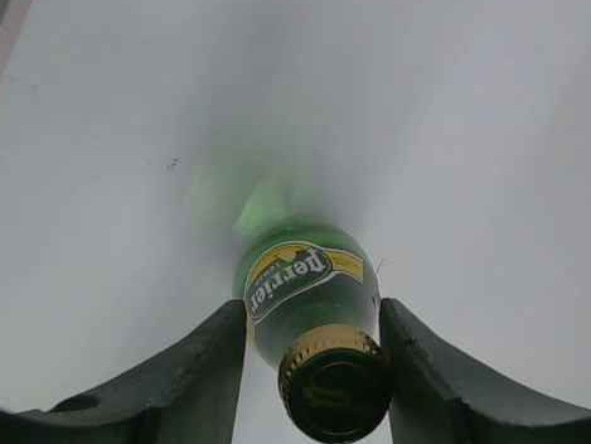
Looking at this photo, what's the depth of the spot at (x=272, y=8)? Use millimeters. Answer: 285 mm.
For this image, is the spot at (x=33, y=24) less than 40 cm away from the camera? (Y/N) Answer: Y.
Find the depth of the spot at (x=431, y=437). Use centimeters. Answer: 8.1 cm.
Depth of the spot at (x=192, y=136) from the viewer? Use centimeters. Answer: 28.9 cm.
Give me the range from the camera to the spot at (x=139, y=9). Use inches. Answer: 11.1 in.
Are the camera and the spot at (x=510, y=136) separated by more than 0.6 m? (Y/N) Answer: N.
